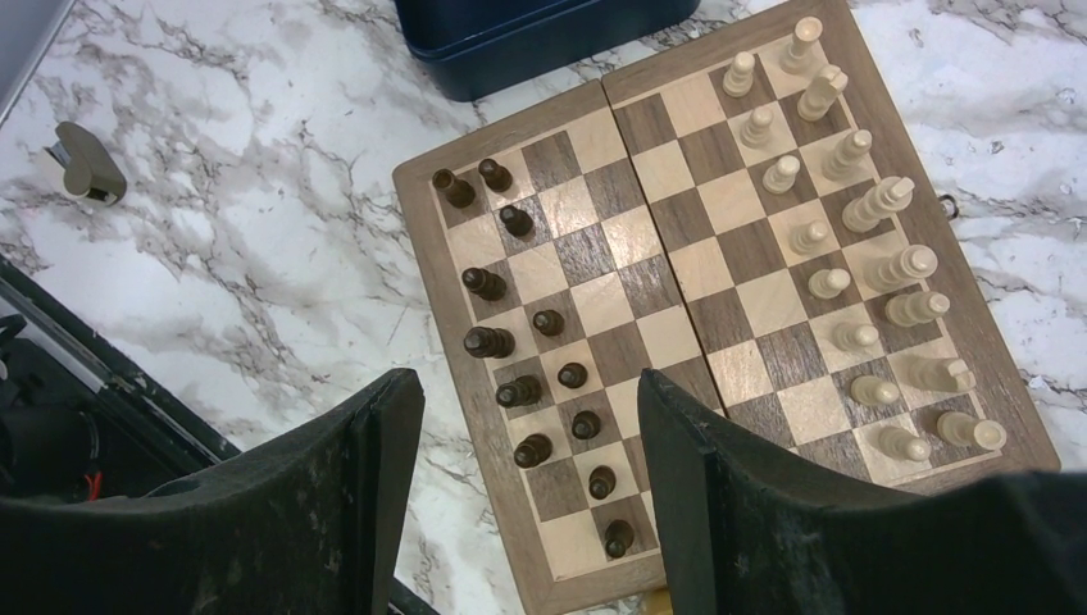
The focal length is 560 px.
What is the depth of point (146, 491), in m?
0.394
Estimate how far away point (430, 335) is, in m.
0.368
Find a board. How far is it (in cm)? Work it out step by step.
Location: (654, 256)
Edge pixels: (454, 377), (949, 226)
Size in the image = √((949 - 454)² + (377 - 226)²) = 518 px
Physical size ≈ 28.7 cm
Depth = focal length × physical size / size in the image = 560 × 28.7 / 518 = 31.0 cm
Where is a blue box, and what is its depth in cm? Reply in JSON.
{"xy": [485, 44], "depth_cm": 31.8}
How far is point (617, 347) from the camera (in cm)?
31.9
